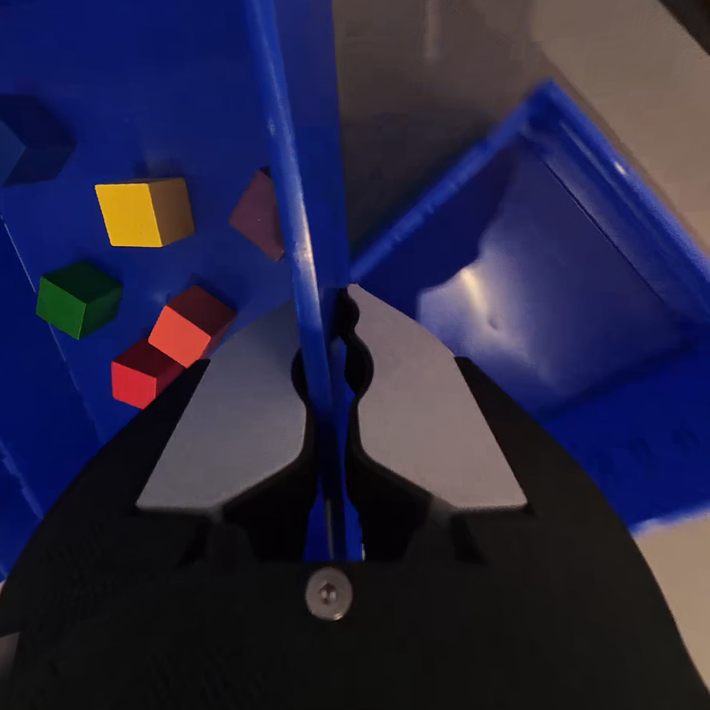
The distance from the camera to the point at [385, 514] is 7.5 centimetres.
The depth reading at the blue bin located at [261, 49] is 6.0 centimetres.
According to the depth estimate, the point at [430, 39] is 23.0 centimetres from the camera.
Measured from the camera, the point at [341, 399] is 12.1 centimetres away.
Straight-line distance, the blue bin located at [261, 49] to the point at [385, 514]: 8.3 centimetres.
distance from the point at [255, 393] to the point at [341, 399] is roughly 3.9 centimetres
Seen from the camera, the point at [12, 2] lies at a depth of 13.6 centimetres.
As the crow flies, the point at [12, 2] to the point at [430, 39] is 21.3 centimetres.
